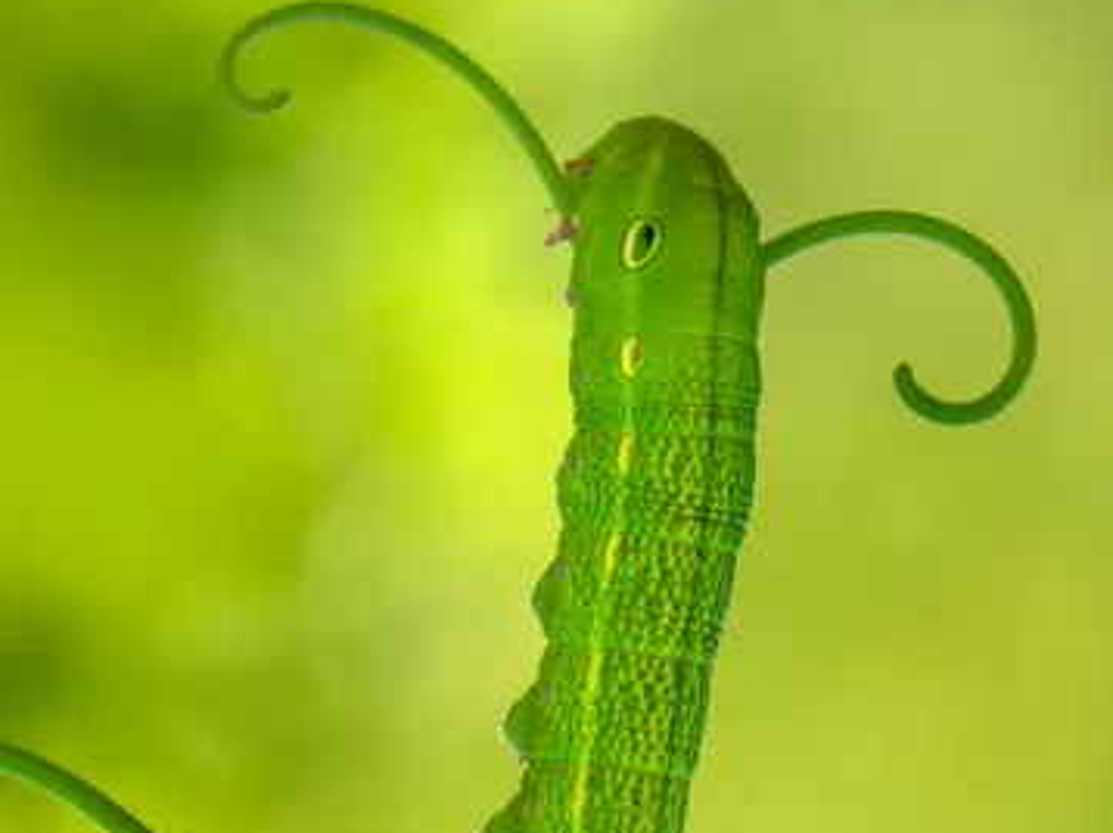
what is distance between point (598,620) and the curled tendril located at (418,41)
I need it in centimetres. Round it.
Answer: I'd say 4 centimetres.
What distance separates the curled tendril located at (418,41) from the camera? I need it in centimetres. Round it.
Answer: Depth: 17 centimetres.
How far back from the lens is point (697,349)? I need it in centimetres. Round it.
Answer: The camera is 17 centimetres from point (697,349).
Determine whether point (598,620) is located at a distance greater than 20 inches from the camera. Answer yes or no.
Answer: no
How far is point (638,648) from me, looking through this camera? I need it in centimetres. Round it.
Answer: I'd estimate 17 centimetres.
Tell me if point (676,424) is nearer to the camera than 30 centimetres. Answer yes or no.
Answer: yes
